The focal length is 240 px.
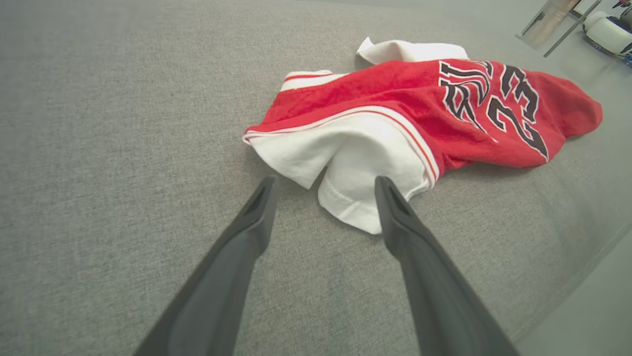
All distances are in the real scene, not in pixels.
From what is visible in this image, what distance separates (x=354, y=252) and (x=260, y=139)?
3.82 inches

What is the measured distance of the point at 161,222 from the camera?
14.0cm

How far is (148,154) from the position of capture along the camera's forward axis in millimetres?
158

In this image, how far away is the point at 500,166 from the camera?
23.6cm

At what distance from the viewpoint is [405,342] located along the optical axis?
146mm

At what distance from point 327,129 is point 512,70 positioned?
0.228m

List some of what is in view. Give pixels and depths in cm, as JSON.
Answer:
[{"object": "garment", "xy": [395, 113], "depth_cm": 15.7}]

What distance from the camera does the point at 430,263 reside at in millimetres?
66

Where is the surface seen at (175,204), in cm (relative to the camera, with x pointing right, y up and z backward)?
(-8.6, -2.1, -14.6)

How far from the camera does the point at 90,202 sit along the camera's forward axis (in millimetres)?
136

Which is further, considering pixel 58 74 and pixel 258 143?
pixel 58 74

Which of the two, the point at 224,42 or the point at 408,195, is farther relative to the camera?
the point at 224,42

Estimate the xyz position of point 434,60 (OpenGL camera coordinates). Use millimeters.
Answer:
(102, 94, -204)

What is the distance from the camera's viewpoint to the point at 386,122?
0.147 metres

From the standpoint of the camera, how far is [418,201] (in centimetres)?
19.1

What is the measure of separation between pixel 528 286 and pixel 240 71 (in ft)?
1.004

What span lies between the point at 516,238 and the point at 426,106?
0.143 meters

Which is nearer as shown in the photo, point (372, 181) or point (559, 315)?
point (372, 181)
